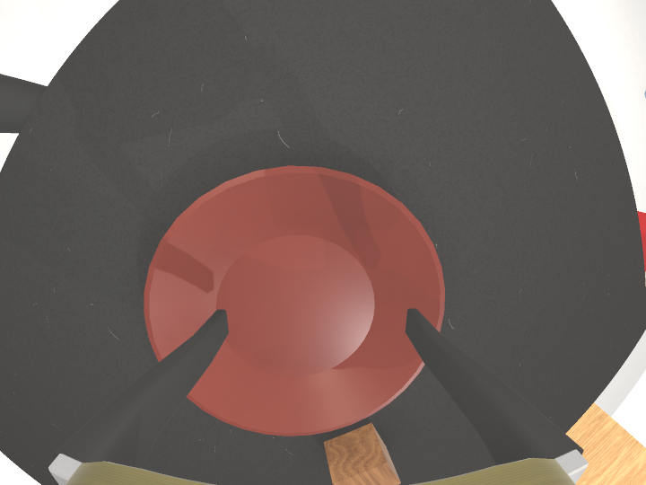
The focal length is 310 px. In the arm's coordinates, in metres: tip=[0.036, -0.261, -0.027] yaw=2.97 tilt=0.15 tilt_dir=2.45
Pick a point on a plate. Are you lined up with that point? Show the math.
Plate: at (296, 297)
Spot straight below the gripper: (310, 299)
Offset right in the image: about -0.007 m
Offset up in the image: about 0.002 m
Image right, in the arm's axes = (cos(yaw), sin(yaw)) = (cos(2.97), sin(2.97)) = (-0.985, 0.171)
Image up, in the arm's axes = (-sin(yaw), cos(yaw)) = (-0.171, -0.985)
Move = offset right * image right + offset up * image up = -0.007 * (-0.985, 0.171) + 0.002 * (-0.171, -0.985) = (0.007, -0.003) m
Target = tip + move = (0.036, -0.261) + (0.007, -0.003) = (0.043, -0.264) m
Distance to move = sqrt(0.007^2 + (-0.003)^2) = 0.008 m
Lined up (within 0.02 m)? 0.008 < 0.02, so yes
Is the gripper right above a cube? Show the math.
Cube: at (360, 459)
Spot straight below the gripper: (310, 299)
Offset right in the image: about 0.030 m
Offset up in the image: about -0.118 m
Image right, in the arm's axes = (cos(yaw), sin(yaw)) = (cos(2.97), sin(2.97)) = (-0.985, 0.171)
Image up, in the arm's axes = (-sin(yaw), cos(yaw)) = (-0.171, -0.985)
Move = offset right * image right + offset up * image up = 0.030 * (-0.985, 0.171) + (-0.118) * (-0.171, -0.985) = (-0.009, 0.121) m
Target = tip + move = (0.036, -0.261) + (-0.009, 0.121) = (0.027, -0.140) m
Distance to move = sqrt((-0.009)^2 + 0.121^2) = 0.121 m
Lined up (within 0.02 m)? 0.121 >= 0.02, so no
